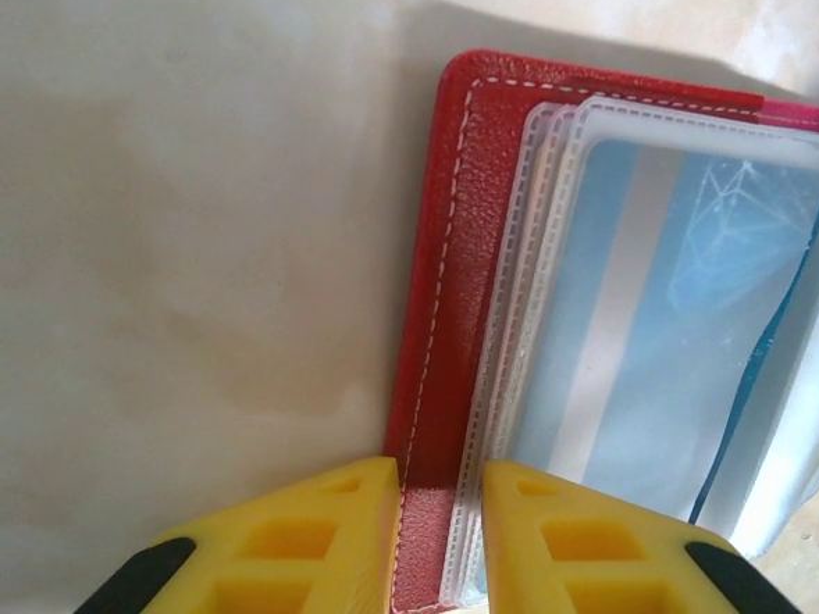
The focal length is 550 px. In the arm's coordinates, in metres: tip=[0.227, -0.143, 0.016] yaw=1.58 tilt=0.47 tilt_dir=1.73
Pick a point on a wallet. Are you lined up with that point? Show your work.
Wallet: pixel (573, 172)
Where the gripper would land: (440, 484)
Offset right in the picture ≈ 0.017 m
Offset up in the picture ≈ 0.053 m
Picture right, in the arm's axes = (cos(yaw), sin(yaw)) = (cos(1.58), sin(1.58)) = (-0.009, 1.000)
Picture up, in the arm's axes = (-sin(yaw), cos(yaw)) = (-1.000, -0.009)
Move = offset right × picture right + offset up × picture up = 0.017 × (-0.009, 1.000) + 0.053 × (-1.000, -0.009) = (-0.053, 0.017) m
Target = tip + move = (0.227, -0.143) + (-0.053, 0.017) = (0.174, -0.126) m
Length of the move = √((-0.053)² + 0.017²) = 0.056 m
Lined up (within 0.02 m)? 0.056 ≥ 0.02, so no
